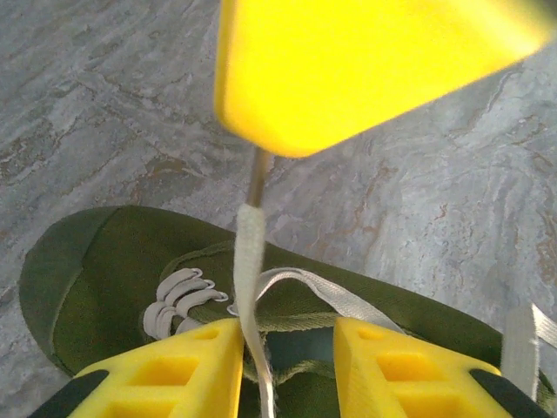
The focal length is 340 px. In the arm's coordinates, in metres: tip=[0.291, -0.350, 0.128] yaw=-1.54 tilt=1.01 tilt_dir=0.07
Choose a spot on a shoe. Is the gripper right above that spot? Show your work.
Shoe: at (93, 273)
Spot straight below the gripper: (297, 367)
Error right in the picture ≈ -0.109 m
Error up in the picture ≈ 0.048 m
Picture right, in the arm's axes = (cos(yaw), sin(yaw)) = (cos(-1.54), sin(-1.54)) = (0.031, -1.000)
Picture up, in the arm's axes = (-sin(yaw), cos(yaw)) = (1.000, 0.031)
Move = error right * picture right + error up * picture up = -0.109 * (0.031, -1.000) + 0.048 * (1.000, 0.031) = (0.045, 0.110) m
New position = tip + move = (0.291, -0.350) + (0.045, 0.110) = (0.336, -0.240) m
Distance to move = sqrt(0.045^2 + 0.110^2) = 0.119 m
Lined up (within 0.02 m)? 0.119 >= 0.02, so no
